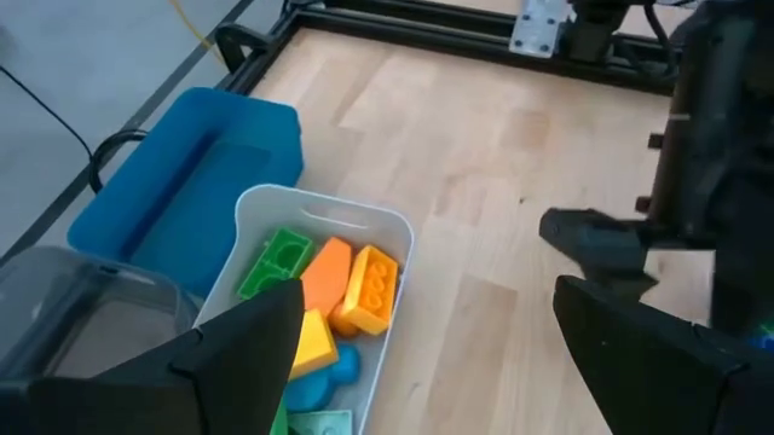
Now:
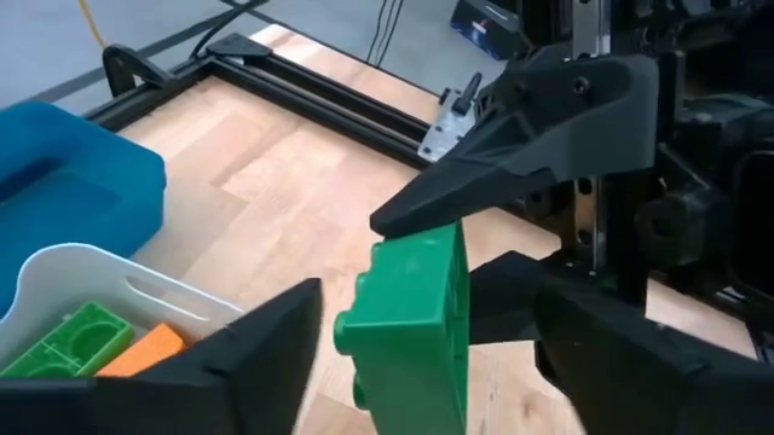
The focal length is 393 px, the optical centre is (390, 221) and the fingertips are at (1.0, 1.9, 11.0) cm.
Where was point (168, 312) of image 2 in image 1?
[336, 227]
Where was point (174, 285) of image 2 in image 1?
[341, 204]
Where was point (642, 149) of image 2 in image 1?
out of view
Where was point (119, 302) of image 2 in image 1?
[300, 226]
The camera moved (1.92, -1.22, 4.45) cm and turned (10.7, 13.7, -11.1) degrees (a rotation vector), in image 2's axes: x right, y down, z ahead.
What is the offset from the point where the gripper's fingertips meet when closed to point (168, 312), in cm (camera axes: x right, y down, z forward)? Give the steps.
Match in image 1: (336, 227)
Lens distortion: small
With the camera's turn undone = (336, 227) rotated by (-10.7, -13.7, 11.1) degrees = (226, 283)
Shift in x = 226 - 168 = 58 px
Pixels from centre = 226 - 390 = -164 px
Depth = (focal length · move right - pixels from centre · move ahead) / shift = (393 · 1.92 - (-164) · 4.45) / 58 = (754.56 - (-729.8)) / 58 = 1484.36 / 58 = 25.6 cm
Right of the camera = (x - centre x) · depth / focal length = (168 - 390) · 25.6 / 393 = -14.5 cm
Down from the camera = (y - centre y) · depth / focal length = (312 - 221) · 25.6 / 393 = 5.9 cm
From the fingertips = (right, down, depth) - fingertips = (-14.5, 5.9, 25.6) - (1.0, 1.9, 11.0) = (-15.5, 4.0, 14.6) cm
Between the fingers? no
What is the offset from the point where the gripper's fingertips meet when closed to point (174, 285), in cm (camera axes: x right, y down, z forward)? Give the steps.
Match in image 1: (341, 204)
Lens distortion: small
With the camera's turn undone = (341, 204) rotated by (-10.7, -13.7, 11.1) degrees = (237, 259)
Shift in x = 237 - 174 = 63 px
Pixels from centre = 237 - 390 = -153 px
Depth = (focal length · move right - pixels from centre · move ahead) / shift = (393 · 1.92 - (-153) · 4.45) / 63 = (754.56 - (-680.85)) / 63 = 1435.41 / 63 = 22.8 cm
Right of the camera = (x - centre x) · depth / focal length = (174 - 390) · 22.8 / 393 = -12.5 cm
Down from the camera = (y - centre y) · depth / focal length = (285 - 221) · 22.8 / 393 = 3.7 cm
From the fingertips = (right, down, depth) - fingertips = (-12.5, 3.7, 22.8) - (1.0, 1.9, 11.0) = (-13.5, 1.8, 11.8) cm
Between the fingers? no
